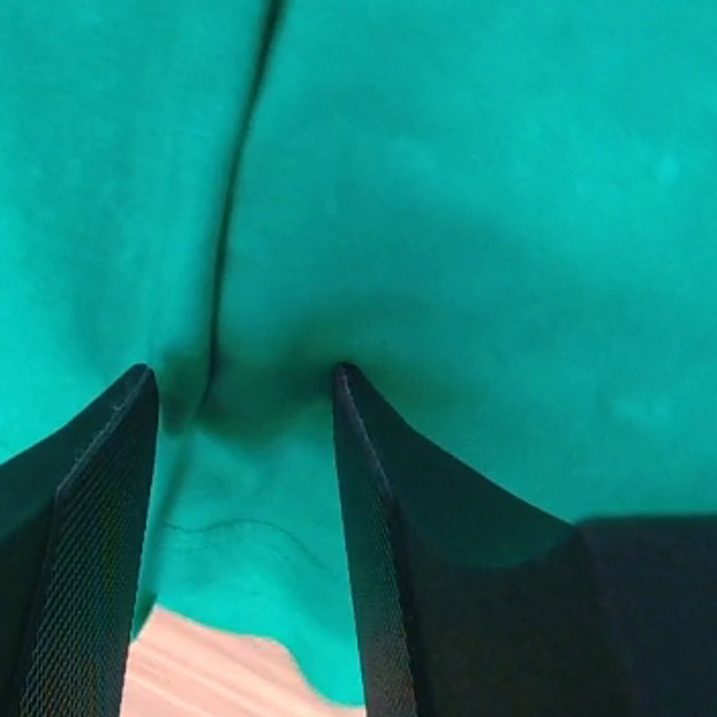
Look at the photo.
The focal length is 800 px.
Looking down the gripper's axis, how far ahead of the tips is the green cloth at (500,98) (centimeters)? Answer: 2.1
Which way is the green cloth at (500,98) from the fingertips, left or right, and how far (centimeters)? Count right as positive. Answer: 4.2
